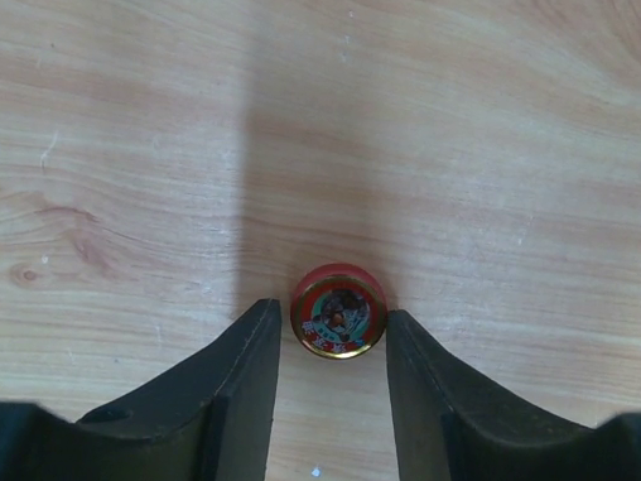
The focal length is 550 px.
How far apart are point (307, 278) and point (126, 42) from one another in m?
0.073

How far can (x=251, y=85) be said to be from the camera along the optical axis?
0.437 feet

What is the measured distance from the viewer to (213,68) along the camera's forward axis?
0.132m

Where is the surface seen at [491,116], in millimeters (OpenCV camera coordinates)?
(43, -31, 135)

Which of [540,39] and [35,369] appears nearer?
[540,39]

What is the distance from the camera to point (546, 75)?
132mm

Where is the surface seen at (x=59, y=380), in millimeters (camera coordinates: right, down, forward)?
(-75, 41, 158)

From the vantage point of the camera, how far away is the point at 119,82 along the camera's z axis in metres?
0.133

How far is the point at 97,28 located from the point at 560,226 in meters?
0.126

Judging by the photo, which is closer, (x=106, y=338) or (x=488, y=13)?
(x=488, y=13)

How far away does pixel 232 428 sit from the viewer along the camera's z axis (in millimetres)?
79

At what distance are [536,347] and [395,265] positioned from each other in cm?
4.9

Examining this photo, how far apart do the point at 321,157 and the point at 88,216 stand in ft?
0.205

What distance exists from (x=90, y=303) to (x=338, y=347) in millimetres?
69

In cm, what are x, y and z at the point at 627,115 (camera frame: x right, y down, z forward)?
(7.7, -3.1, 13.4)

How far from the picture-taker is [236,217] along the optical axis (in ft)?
0.469

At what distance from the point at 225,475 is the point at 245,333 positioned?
0.042m

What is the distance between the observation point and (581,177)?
13.9 cm

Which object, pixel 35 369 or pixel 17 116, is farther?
pixel 35 369

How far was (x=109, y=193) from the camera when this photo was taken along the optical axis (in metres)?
0.141

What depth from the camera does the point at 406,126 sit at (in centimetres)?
13.6
